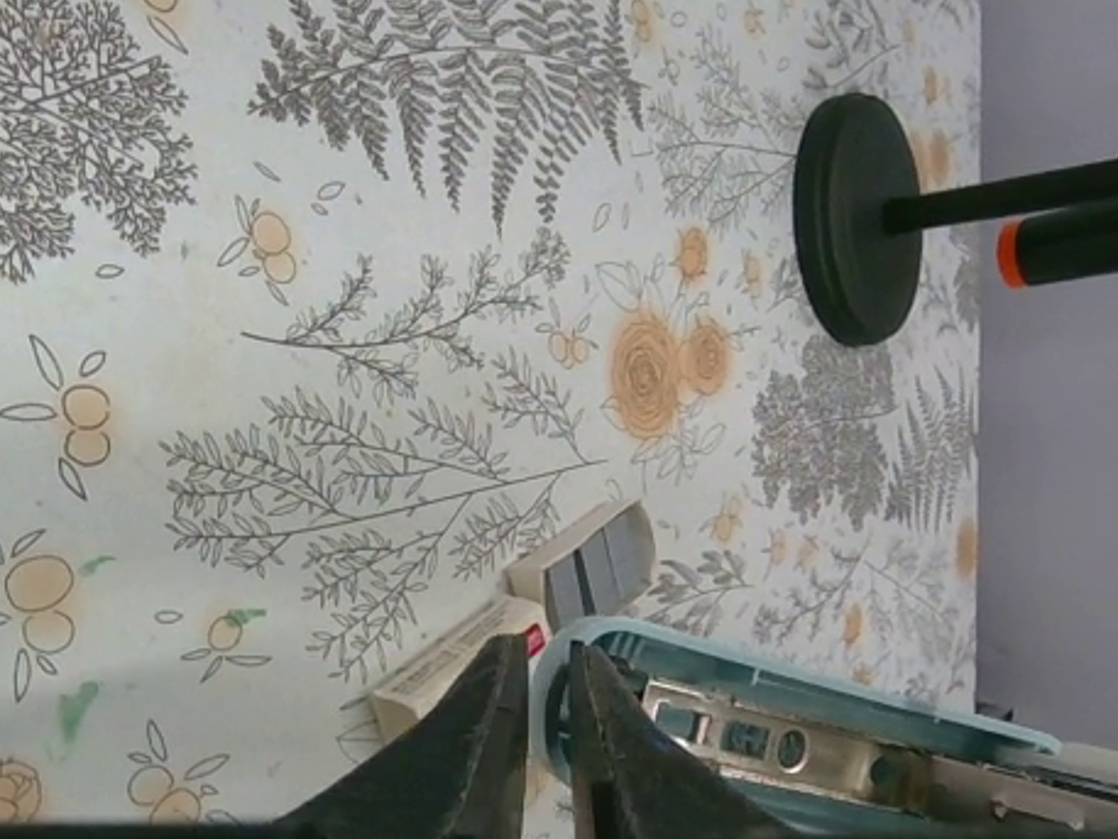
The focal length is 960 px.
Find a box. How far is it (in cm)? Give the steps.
Pixel: (414, 686)
Edges: (373, 708), (543, 615)
Apparent size = sqrt((543 - 373)^2 + (708 - 615)^2) = 194 px
Actual size: about 5.5 cm
Depth = focal length * actual size / apparent size = 960 * 5.5 / 194 = 27.2 cm
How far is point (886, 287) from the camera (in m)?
0.45
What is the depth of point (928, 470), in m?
0.55
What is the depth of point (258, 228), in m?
0.22
